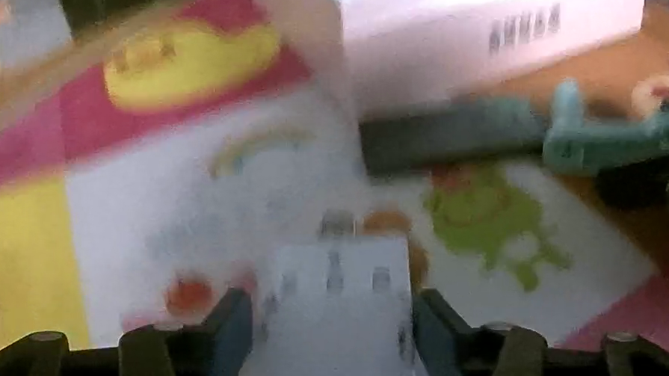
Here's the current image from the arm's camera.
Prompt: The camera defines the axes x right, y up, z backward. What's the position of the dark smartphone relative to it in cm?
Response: (6.4, 1.7, -24.5)

